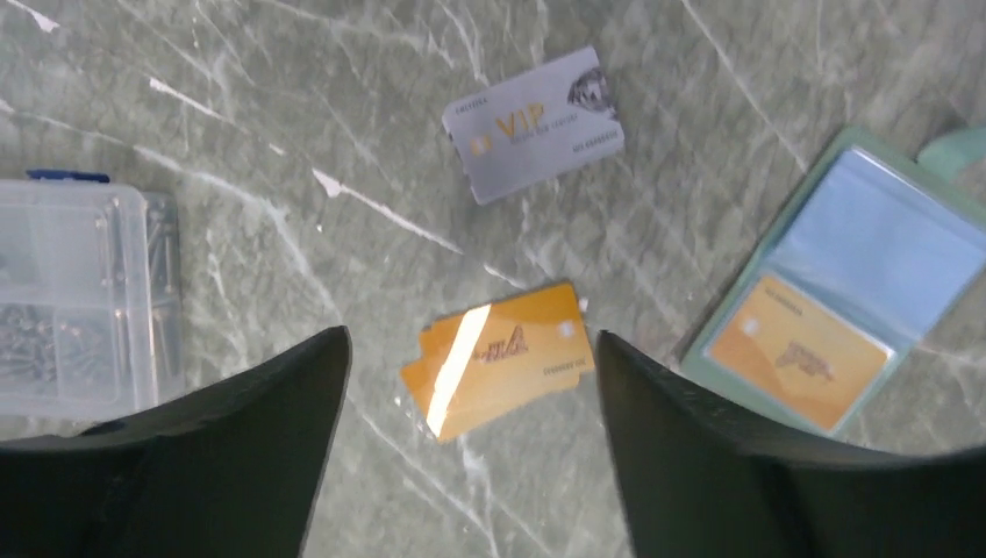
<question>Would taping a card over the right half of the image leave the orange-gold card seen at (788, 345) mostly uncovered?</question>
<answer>no</answer>
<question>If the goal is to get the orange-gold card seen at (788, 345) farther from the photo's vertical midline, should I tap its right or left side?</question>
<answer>left</answer>
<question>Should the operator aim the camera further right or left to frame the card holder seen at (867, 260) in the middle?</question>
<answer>right</answer>
